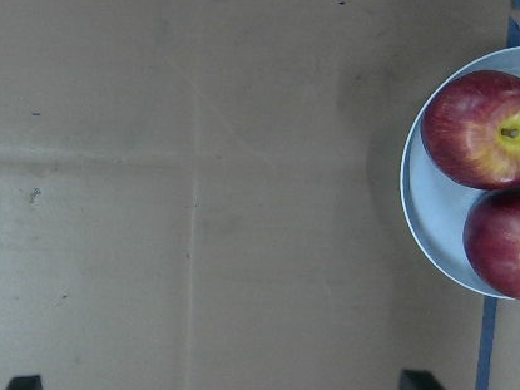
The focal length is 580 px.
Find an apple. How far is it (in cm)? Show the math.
Pixel: (490, 126)
Opposite edges: (469, 186), (507, 73)
Span in pixels = √((507 - 469)² + (186 - 73)²) = 119 px
Real span ≈ 7.5 cm
Distance = focal length × real span / span in pixels = 580 × 7.5 / 119 = 36.6 cm
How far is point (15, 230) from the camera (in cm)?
44.0
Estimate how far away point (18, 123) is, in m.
0.432
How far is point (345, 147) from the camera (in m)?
0.431
